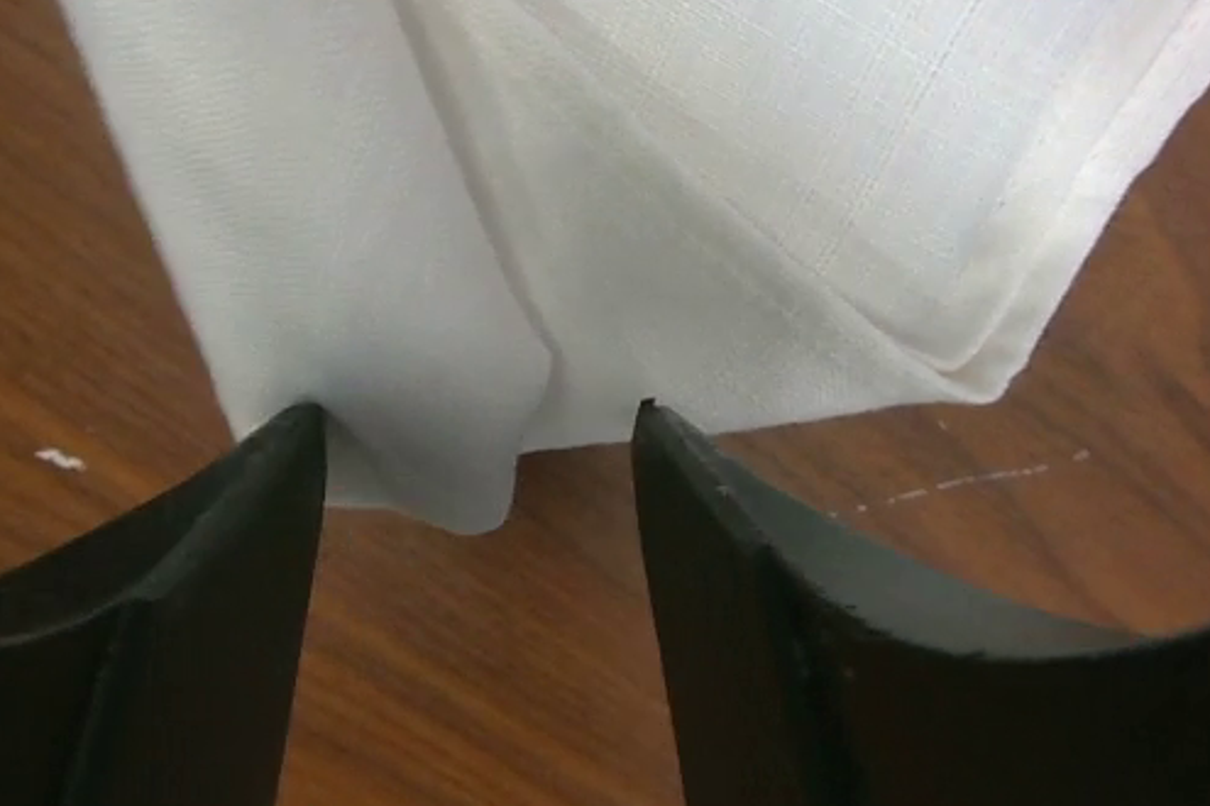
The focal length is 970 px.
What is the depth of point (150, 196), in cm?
14.6
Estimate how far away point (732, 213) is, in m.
0.15
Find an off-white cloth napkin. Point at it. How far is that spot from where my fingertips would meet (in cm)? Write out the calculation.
Where the fingertips would meet: pixel (475, 426), depth ≈ 14.9 cm
Off-white cloth napkin: pixel (565, 64), depth ≈ 14.5 cm
Ahead = object depth - fingertip depth = 14.5 - 14.9 = -0.4 cm
Right of the fingertips ≈ 1.4 cm
Down from the fingertips ≈ -5.5 cm
Total distance = √(ahead² + right² + down²) = √((-0.4)² + 1.4² + (-5.5)²) = 5.7 cm
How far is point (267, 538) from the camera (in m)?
0.11
